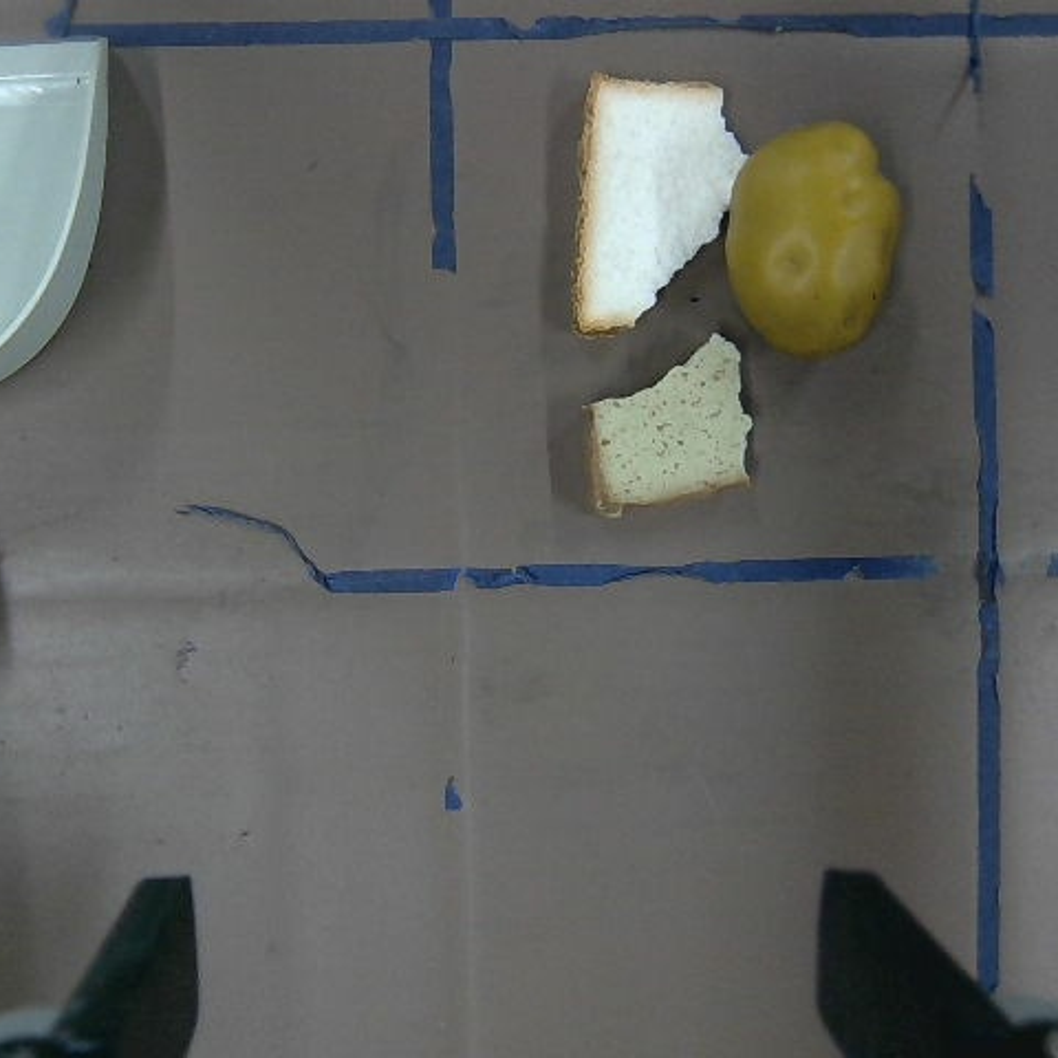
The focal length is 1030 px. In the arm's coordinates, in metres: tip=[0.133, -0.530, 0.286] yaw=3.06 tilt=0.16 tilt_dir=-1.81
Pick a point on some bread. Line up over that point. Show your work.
Bread: pixel (660, 155)
Spot straight below the gripper: (442, 690)
Offset right in the image ~ 0.095 m
Offset up in the image ~ 0.224 m
Image right, in the arm's axes = (cos(yaw), sin(yaw)) = (cos(3.06), sin(3.06)) = (-0.997, 0.082)
Image up, in the arm's axes = (-sin(yaw), cos(yaw)) = (-0.082, -0.997)
Move = offset right * image right + offset up * image up = 0.095 * (-0.997, 0.082) + 0.224 * (-0.082, -0.997) = (-0.113, -0.216) m
Goal = tip + move = (0.133, -0.530) + (-0.113, -0.216) = (0.020, -0.746) m
Length of the move = sqrt((-0.113)**2 + (-0.216)**2) = 0.244 m
Lined up already (within 0.02 m)? 0.244 >= 0.02, so no
